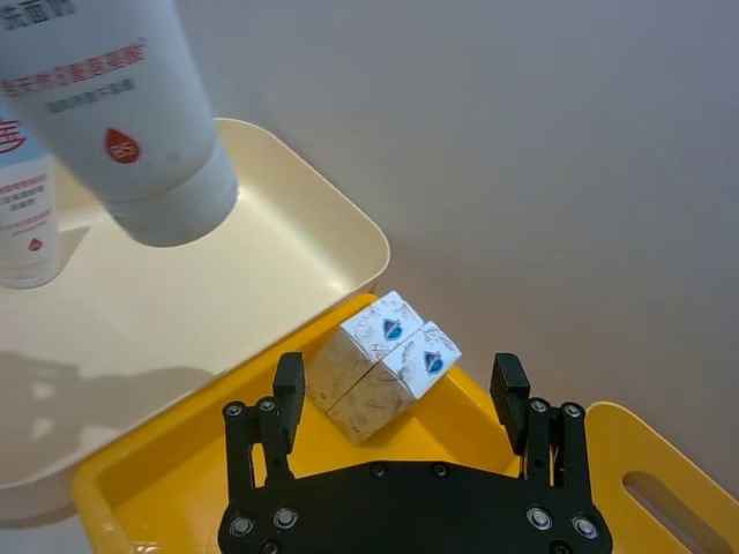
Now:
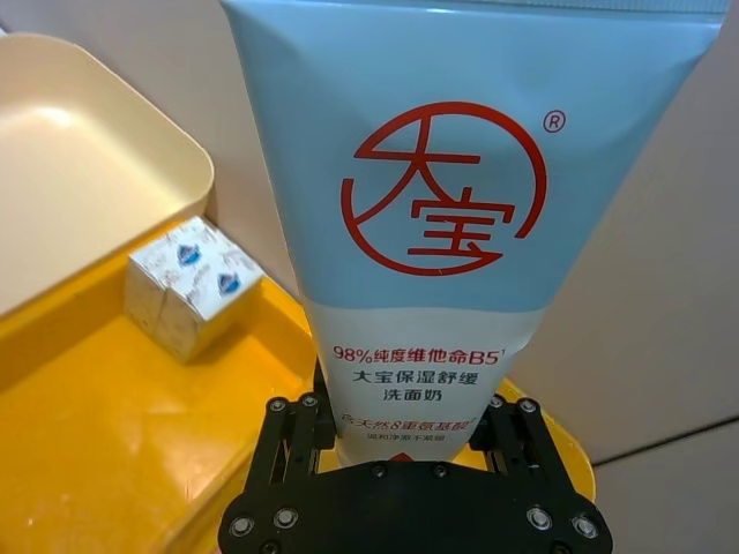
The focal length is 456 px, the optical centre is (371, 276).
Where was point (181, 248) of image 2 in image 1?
[386, 322]
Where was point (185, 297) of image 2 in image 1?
[396, 372]
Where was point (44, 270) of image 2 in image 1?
[223, 334]
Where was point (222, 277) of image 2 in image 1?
[427, 355]
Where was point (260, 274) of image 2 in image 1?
[458, 354]
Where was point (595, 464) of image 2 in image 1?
out of view
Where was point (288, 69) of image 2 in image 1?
out of view
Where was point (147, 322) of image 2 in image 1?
[326, 396]
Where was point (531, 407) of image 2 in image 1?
on the gripper
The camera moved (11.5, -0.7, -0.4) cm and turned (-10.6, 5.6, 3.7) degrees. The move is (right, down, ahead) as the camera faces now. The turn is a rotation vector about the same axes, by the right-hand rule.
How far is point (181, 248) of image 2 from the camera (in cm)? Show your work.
In image 1: (386, 322)
Lens distortion: small
Without the rotation = (386, 322) rotated by (10.6, -5.6, -3.7) degrees = (342, 238)
Shift in x = 342 − 181 = 161 px
Pixels from centre = 342 − 371 = -29 px
Depth = (focal length × move right − pixels from centre × move ahead) ÷ shift = (456 × 11.5 − (-29) × (-0.4)) ÷ 161 = (5244 − 11.6) ÷ 161 = 5232.4 ÷ 161 = 32.5 cm
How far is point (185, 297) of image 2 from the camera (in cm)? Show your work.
In image 1: (396, 372)
Lens distortion: small
Without the rotation = (396, 372) rotated by (10.6, -5.6, -3.7) degrees = (355, 286)
Shift in x = 355 − 185 = 170 px
Pixels from centre = 355 − 371 = -16 px
Depth = (focal length × move right − pixels from centre × move ahead) ÷ shift = (456 × 11.5 − (-16) × (-0.4)) ÷ 170 = (5244 − 6.4) ÷ 170 = 5237.6 ÷ 170 = 30.8 cm
